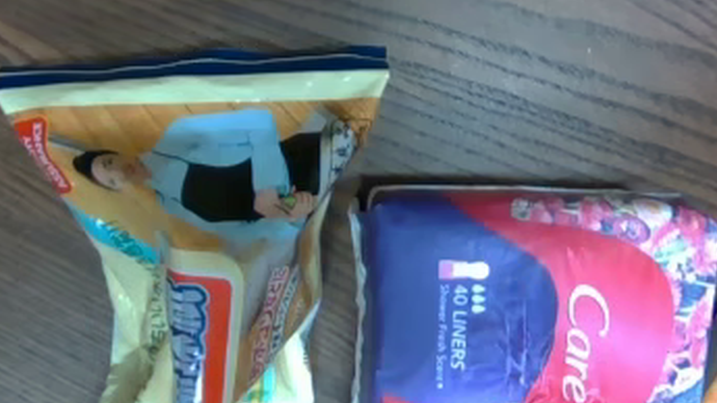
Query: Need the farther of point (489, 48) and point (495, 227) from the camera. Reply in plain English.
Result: Comparing how far point (489, 48) and point (495, 227) are from the camera, the farther is point (489, 48).
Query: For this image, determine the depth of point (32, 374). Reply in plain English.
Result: The camera is separated from point (32, 374) by 28.7 cm.
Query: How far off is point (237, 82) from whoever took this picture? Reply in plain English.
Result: The camera depth at point (237, 82) is 21.9 cm.
